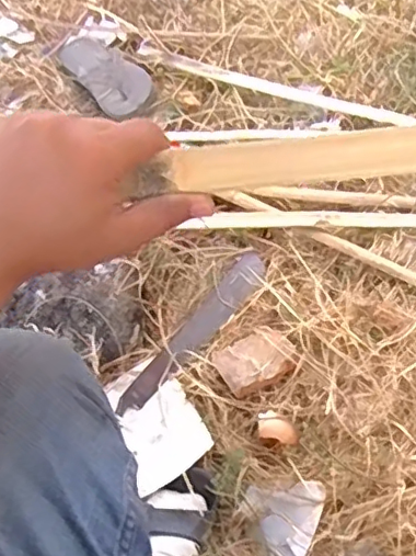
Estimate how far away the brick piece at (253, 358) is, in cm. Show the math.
Endpoints: (222, 379), (290, 342)
Actual size: about 10.2 cm
Size in the image = sqrt((290 - 222)^2 + (379 - 342)^2) = 77 px
Focal length: about 630 px
Depth = focal length * actual size / size in the image = 630 * 10.2 / 77 = 83.5 cm
